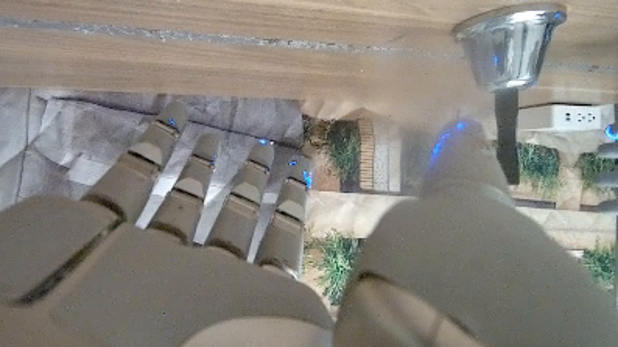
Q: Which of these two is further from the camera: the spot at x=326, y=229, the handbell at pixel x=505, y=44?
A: The spot at x=326, y=229 is the farther one.
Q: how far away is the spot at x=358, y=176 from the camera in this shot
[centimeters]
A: It's 66.6 centimeters away.
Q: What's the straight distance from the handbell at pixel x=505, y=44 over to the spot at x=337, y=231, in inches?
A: I'd say 16.5 inches.
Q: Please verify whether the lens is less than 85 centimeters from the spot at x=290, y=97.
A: yes
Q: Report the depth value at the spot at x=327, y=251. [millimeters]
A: Around 649 millimeters.
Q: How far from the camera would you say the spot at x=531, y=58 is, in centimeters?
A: Around 30.4 centimeters.
